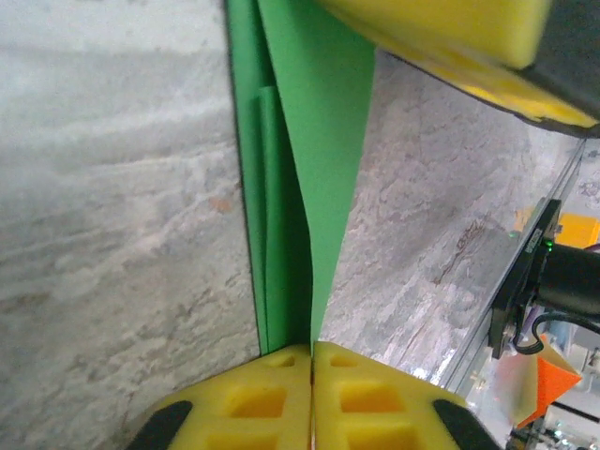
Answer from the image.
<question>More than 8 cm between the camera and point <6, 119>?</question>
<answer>No.</answer>
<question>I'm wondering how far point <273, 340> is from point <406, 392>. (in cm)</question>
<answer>They're about 3.2 cm apart.</answer>
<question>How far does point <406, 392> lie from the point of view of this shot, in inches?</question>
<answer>Depth: 2.6 in.</answer>
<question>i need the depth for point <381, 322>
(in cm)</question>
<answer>That's 13.2 cm.</answer>
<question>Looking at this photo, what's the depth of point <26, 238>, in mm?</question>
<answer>It's roughly 45 mm from the lens.</answer>
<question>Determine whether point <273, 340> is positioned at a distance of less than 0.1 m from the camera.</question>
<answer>Yes.</answer>
